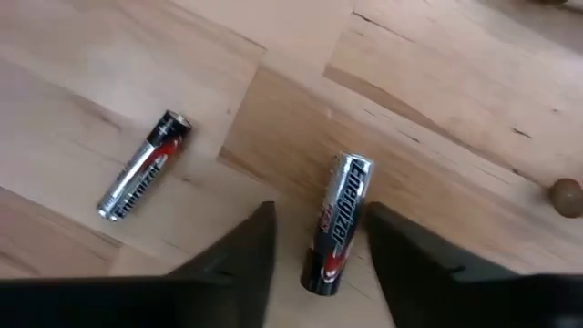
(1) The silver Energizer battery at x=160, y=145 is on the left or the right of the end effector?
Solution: Left.
